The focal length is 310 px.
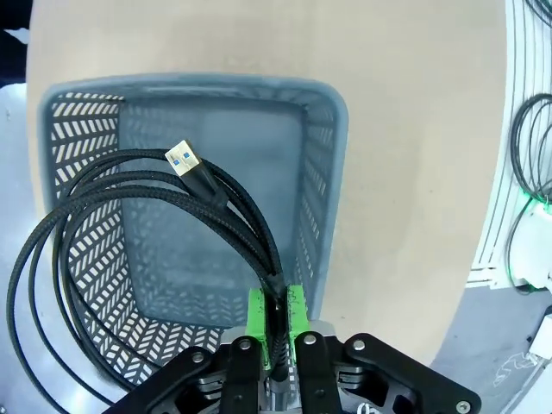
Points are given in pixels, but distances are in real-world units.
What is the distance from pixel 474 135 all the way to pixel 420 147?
7.8 cm

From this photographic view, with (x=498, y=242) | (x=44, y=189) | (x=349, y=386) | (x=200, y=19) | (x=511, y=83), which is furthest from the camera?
(x=498, y=242)

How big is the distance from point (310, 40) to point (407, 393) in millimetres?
302

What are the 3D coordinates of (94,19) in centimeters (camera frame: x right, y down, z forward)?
(-20.2, -21.5, 25.9)

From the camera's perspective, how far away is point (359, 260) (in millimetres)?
362

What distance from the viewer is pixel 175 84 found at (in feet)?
0.595

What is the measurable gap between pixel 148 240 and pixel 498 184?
1.946ft

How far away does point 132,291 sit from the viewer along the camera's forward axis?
368 mm

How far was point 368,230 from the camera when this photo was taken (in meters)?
0.349

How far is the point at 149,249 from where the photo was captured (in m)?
0.351

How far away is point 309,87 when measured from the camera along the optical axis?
0.579 feet

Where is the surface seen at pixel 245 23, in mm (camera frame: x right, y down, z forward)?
(-30, -187, 271)

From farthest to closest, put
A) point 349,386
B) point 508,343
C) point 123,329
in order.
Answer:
point 508,343 → point 123,329 → point 349,386

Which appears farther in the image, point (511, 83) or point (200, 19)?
point (511, 83)

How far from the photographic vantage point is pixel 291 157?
0.318 m

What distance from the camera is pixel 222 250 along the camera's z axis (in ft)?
1.153

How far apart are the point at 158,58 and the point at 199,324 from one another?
1.074 feet

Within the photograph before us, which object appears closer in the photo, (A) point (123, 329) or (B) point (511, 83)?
(A) point (123, 329)

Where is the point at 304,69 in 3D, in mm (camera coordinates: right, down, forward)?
(29, -141, 288)

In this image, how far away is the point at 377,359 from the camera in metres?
0.089

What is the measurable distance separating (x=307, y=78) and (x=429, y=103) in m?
0.137

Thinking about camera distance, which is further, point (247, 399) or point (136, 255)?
point (136, 255)

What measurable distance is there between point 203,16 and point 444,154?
0.991 ft
